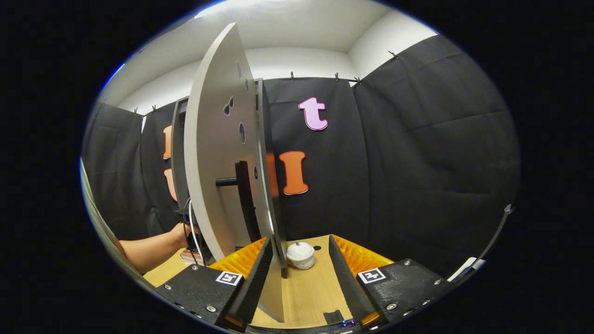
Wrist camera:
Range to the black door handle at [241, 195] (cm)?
14.1 centimeters.
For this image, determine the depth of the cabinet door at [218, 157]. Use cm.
I'd say 16.2 centimeters.
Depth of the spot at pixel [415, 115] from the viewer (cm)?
59.0 centimeters, roughly.
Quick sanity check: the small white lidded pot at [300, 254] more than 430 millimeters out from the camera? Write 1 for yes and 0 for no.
1
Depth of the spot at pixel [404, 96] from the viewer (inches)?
About 24.5 inches.
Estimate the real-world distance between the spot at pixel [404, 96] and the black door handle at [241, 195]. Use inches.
Around 39.8 inches.
